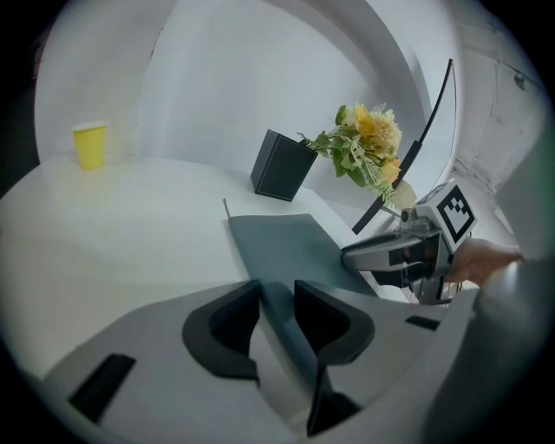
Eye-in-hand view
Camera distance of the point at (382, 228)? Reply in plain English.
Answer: The picture puts the point at (382, 228) at a depth of 1.852 m.
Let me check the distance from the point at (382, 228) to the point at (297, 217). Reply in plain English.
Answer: The straight-line distance between the point at (382, 228) and the point at (297, 217) is 2.427 m.
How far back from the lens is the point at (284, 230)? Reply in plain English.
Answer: Seen from the camera, the point at (284, 230) lies at a depth of 0.157 m.
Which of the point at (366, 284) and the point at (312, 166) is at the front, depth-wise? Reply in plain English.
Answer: Comparing how far the point at (366, 284) and the point at (312, 166) are from the camera, the nearer is the point at (366, 284).
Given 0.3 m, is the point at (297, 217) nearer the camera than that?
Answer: Yes.
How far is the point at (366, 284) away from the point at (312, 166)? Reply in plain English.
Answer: The point at (366, 284) and the point at (312, 166) sit about 0.576 m from each other.
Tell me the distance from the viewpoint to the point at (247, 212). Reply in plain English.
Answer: The camera is separated from the point at (247, 212) by 0.199 m.
